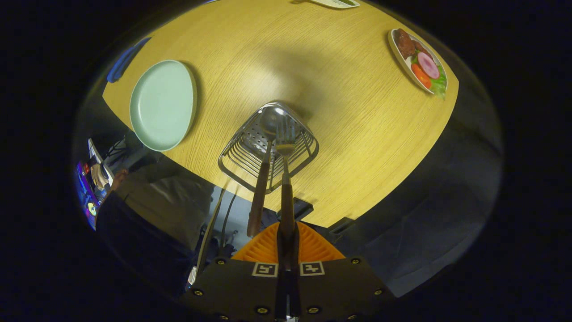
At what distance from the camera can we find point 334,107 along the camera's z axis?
8.17 inches

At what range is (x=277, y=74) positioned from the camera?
0.583 ft

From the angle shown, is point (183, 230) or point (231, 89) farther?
point (183, 230)

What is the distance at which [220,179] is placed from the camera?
0.28 meters

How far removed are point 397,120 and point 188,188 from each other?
0.60 m

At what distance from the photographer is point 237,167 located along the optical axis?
26.8 centimetres

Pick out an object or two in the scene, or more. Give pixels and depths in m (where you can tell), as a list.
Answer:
- spoon (263, 170)
- pale green plate (163, 105)
- wire cutlery holder (253, 141)
- wooden counter (339, 134): 0.234 m
- fork (286, 179)

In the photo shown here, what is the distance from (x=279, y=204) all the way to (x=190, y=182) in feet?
1.09

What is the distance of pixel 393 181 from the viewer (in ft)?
0.98

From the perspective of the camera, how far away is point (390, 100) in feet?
0.64

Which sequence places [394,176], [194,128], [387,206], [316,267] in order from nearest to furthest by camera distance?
1. [316,267]
2. [194,128]
3. [394,176]
4. [387,206]

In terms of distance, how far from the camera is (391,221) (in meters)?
0.46

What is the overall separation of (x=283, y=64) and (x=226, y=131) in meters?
0.16

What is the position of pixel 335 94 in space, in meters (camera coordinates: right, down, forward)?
(0.072, -0.131, 0.195)

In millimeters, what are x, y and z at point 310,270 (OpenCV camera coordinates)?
(12, 65, 60)

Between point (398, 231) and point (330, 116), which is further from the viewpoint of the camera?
point (398, 231)

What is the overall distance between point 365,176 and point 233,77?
0.33 m

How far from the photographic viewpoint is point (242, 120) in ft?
0.72
